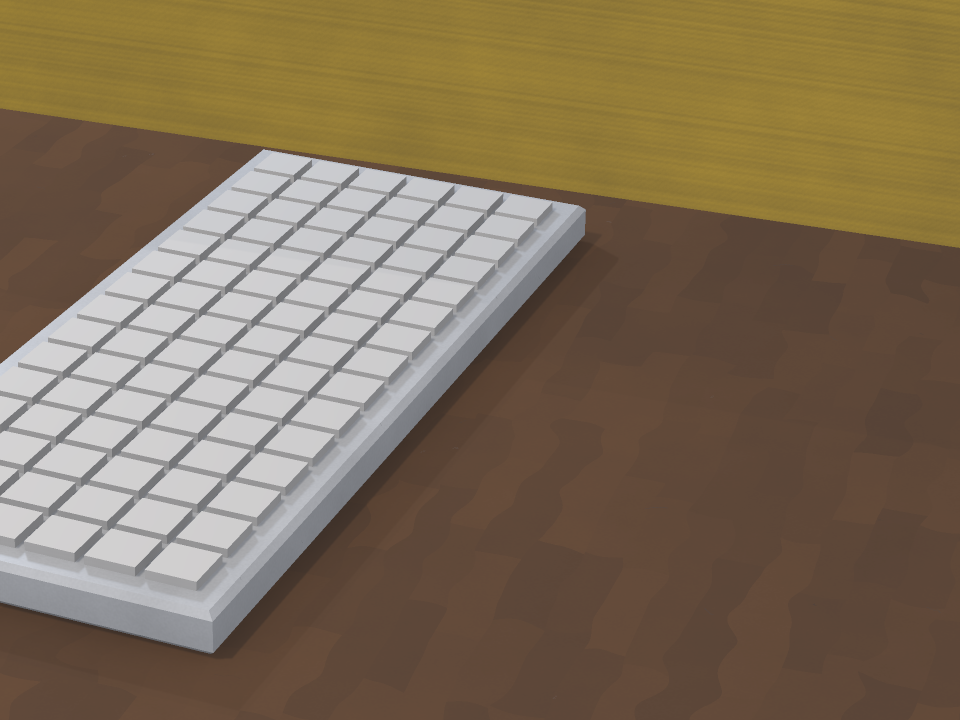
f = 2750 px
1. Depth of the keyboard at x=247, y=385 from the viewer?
859 mm from the camera.
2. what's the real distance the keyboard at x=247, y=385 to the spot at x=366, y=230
My estimate is 123 mm.
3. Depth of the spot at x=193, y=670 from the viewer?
Its depth is about 747 mm.
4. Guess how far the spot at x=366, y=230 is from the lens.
Somewhere near 965 mm.
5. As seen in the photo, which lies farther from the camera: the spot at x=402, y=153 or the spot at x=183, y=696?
the spot at x=402, y=153
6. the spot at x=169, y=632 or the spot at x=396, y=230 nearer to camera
The spot at x=169, y=632, I think.
